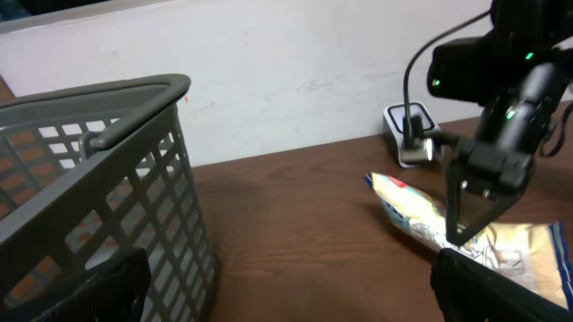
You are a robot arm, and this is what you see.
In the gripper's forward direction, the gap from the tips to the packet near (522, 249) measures 13 cm.
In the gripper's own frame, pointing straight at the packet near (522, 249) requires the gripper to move down.
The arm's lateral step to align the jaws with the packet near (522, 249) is 22 cm right.
